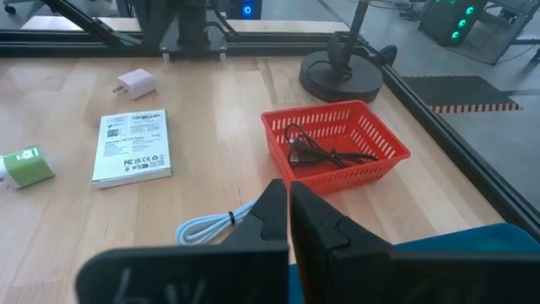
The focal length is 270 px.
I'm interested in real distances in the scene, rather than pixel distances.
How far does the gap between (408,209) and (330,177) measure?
0.380 ft

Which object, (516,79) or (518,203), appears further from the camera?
(516,79)

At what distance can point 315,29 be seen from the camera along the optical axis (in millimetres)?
677

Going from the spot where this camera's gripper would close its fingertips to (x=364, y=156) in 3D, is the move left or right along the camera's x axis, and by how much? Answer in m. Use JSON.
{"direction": "right", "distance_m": 0.113}

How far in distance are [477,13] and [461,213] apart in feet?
11.130

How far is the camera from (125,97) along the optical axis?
43.2 centimetres

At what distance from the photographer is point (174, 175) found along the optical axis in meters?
0.334

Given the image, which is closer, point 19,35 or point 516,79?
point 19,35

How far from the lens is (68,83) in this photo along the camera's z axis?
0.444 m

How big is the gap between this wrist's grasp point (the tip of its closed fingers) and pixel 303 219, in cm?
2.9

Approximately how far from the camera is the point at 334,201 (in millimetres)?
330

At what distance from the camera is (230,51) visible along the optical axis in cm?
55.0

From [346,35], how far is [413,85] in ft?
6.848

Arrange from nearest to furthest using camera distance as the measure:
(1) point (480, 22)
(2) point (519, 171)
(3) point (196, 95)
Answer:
(3) point (196, 95)
(2) point (519, 171)
(1) point (480, 22)

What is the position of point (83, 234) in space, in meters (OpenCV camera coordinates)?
(-0.186, 0.084, 0.271)

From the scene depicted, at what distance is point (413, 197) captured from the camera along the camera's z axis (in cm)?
34.5

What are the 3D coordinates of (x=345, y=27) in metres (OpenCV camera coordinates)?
(0.197, -0.319, 0.707)

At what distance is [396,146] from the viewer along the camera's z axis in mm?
333

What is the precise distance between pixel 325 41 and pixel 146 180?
0.485 m

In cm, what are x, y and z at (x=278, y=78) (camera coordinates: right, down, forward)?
(1.8, -13.6, 51.5)

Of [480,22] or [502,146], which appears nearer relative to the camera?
[502,146]

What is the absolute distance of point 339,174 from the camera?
11.82 inches

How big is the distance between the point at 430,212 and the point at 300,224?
315 millimetres

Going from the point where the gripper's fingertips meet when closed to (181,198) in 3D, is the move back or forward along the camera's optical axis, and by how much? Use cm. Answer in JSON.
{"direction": "forward", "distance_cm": 20.3}

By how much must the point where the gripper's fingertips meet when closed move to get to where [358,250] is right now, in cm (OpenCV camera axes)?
(0.8, 0.2, -5.2)

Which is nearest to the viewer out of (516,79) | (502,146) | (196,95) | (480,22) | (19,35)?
(196,95)

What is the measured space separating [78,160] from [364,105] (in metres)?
0.377
